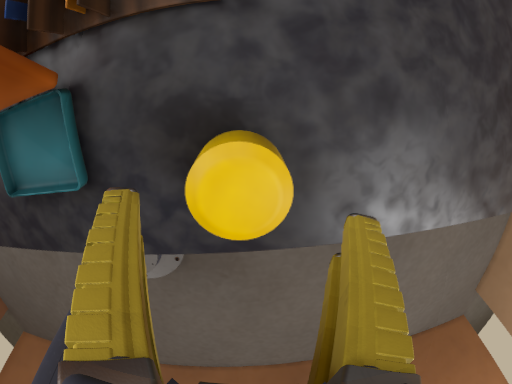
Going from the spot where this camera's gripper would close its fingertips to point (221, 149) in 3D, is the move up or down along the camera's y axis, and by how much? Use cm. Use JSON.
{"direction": "up", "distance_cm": 5.9}

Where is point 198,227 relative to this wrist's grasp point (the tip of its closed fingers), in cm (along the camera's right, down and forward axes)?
(-6.1, 1.8, 15.0)

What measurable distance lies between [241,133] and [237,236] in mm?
97

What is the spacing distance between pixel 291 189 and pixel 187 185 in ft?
0.30

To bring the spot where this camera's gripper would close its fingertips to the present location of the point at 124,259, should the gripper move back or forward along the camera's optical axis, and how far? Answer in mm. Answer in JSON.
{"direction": "back", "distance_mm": 66}

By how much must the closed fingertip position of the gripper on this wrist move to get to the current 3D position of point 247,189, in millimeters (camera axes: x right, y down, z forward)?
(1, -27, 64)

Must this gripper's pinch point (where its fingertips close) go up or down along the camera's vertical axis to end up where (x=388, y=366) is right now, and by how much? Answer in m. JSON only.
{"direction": "down", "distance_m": 0.024}

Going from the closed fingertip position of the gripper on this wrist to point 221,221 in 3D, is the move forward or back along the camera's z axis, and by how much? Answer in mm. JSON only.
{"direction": "forward", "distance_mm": 76}

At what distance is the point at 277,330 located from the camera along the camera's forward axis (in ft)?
5.07

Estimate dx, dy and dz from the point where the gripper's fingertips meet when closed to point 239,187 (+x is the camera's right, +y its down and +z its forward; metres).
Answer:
(-0.005, -0.028, 0.063)

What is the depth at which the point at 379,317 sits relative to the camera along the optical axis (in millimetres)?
69

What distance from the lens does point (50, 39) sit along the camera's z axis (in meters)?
0.18

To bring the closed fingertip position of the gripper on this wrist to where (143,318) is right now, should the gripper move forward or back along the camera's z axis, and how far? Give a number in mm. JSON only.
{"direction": "back", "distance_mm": 85}

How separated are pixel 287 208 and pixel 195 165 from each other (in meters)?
0.09

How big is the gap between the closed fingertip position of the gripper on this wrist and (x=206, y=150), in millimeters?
92

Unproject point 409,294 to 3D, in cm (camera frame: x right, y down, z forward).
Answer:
(113.6, 75.8, 150.9)

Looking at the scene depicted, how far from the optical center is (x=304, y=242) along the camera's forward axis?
1.023 ft

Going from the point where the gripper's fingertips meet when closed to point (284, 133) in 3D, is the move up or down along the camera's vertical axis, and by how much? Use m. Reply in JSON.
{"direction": "up", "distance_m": 0.085}

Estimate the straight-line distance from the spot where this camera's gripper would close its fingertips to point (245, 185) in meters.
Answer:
0.07

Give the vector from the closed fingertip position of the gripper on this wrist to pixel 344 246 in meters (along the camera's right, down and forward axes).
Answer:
(0.053, 0.003, -0.024)
